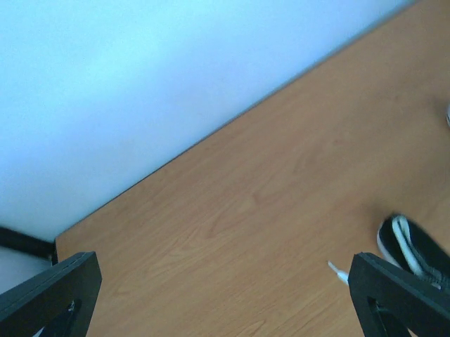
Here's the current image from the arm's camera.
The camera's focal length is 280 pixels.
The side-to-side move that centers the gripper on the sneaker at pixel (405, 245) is 241 mm right.
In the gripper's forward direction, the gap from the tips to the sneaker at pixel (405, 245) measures 216 mm.
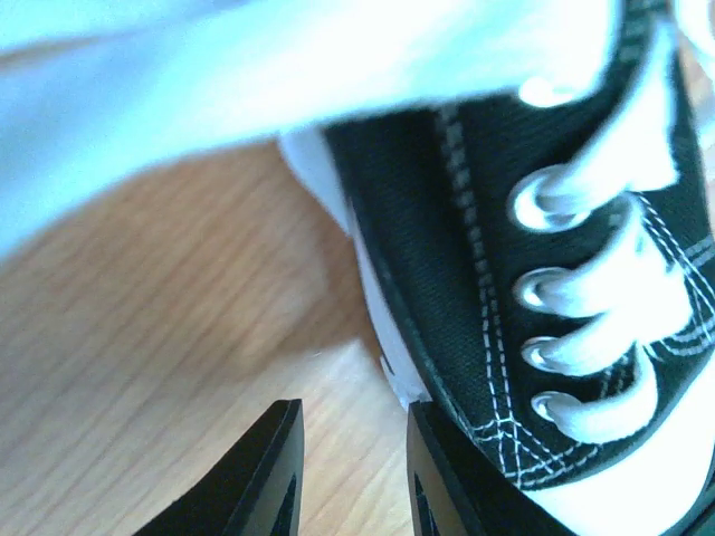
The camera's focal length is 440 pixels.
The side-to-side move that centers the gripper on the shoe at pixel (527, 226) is 30 mm right.
